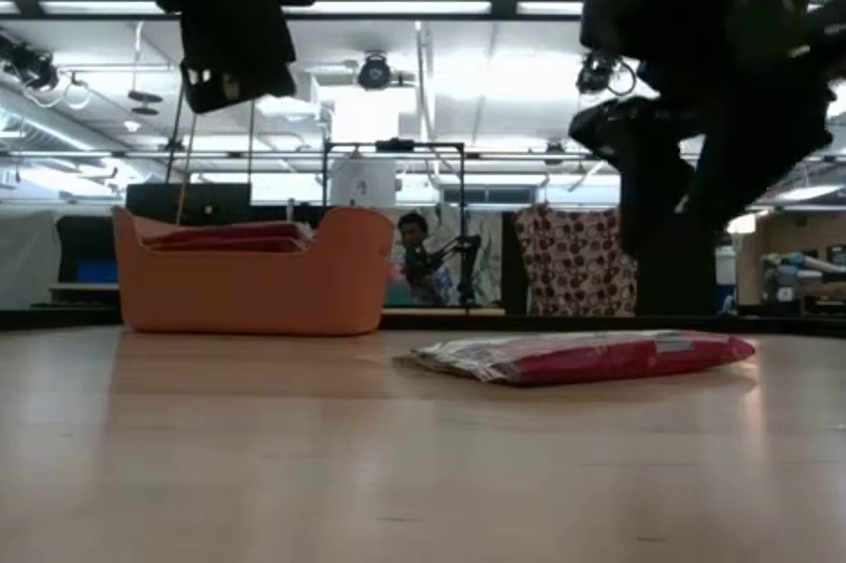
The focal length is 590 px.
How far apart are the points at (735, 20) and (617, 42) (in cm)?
5.3
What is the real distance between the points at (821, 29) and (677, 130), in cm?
10.9
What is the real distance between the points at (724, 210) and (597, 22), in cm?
10.6
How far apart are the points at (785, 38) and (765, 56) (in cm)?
5.9
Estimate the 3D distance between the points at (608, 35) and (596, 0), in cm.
1.8
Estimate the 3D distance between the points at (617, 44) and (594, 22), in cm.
2.5
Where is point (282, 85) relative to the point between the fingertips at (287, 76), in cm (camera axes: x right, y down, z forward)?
-0.5, 0.3, 0.8
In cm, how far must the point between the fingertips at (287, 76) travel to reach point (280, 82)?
1.1
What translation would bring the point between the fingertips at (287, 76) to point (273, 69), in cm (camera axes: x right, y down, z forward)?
-1.1, -0.8, 1.3
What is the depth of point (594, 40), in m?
0.302
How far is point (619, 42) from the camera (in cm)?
30.1
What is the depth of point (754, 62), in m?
0.278
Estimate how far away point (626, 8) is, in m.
0.264
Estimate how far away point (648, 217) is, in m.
0.309
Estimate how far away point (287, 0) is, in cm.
39.1
